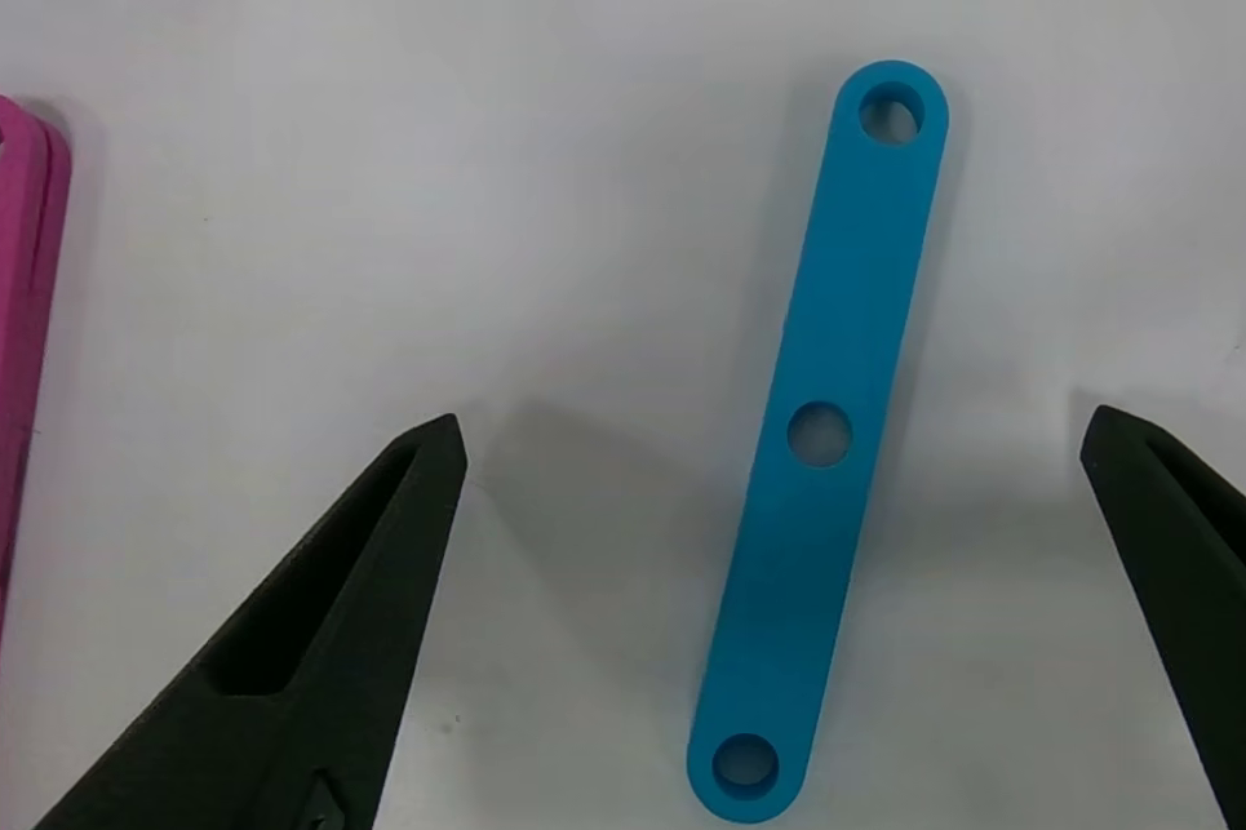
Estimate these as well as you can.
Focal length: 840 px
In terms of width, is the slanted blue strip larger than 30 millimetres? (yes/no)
no
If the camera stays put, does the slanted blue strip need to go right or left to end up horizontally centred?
left
